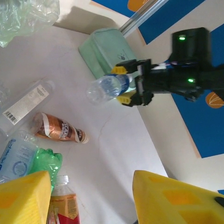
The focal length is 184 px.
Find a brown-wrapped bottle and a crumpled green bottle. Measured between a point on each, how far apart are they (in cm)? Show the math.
Brown-wrapped bottle: at (60, 130), depth ≈ 43.2 cm
Crumpled green bottle: at (44, 163), depth ≈ 37.8 cm
Gap in the image plane ≈ 6.8 cm
Depth gap = 43.2 − 37.8 = 5.4 cm
Straight-line distance = √(gap in the image plane² + depth gap²) = √(6.8² + 5.4²) = 8.7 cm
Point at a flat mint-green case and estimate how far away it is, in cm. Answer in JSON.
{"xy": [107, 49], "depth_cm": 66.3}
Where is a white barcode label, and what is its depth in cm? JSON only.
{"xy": [27, 100], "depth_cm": 40.9}
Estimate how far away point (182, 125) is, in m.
0.748
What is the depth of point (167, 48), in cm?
75.8
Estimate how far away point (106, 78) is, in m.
0.454
